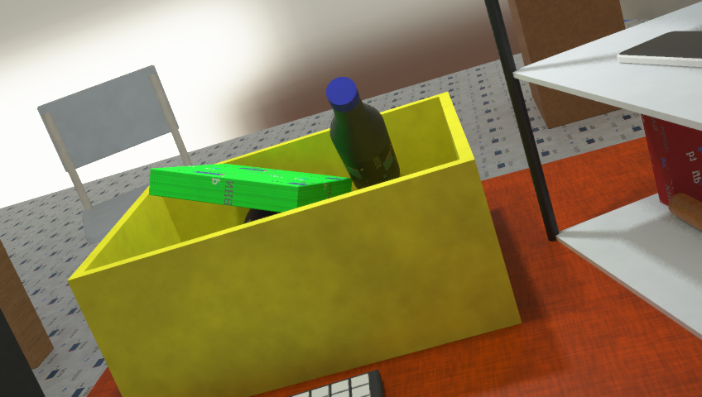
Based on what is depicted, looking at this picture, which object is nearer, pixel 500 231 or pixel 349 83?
pixel 349 83

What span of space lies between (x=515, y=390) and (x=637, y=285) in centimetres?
17.3

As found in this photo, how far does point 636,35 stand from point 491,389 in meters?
0.398

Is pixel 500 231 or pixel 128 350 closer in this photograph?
pixel 128 350

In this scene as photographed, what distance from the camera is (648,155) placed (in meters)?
1.068

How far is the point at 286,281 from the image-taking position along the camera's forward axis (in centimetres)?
76.8

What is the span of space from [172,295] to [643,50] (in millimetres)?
493

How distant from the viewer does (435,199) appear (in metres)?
0.737

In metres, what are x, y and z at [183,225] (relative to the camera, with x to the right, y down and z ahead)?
(-0.219, 0.035, 1.063)

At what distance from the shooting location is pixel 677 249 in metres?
0.799

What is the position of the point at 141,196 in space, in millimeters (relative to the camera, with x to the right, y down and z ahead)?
(-258, -3, 1007)

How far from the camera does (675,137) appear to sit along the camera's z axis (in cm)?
85.2

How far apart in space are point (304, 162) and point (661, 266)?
0.450 metres

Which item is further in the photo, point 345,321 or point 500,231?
point 500,231

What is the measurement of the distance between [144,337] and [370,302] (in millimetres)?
223

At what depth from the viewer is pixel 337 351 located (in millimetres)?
791

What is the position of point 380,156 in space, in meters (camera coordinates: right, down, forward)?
(0.032, -0.046, 0.890)

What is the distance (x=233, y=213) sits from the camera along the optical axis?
41.57 inches

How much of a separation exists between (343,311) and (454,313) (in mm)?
105

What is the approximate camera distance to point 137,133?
2885 mm

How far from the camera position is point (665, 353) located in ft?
2.162
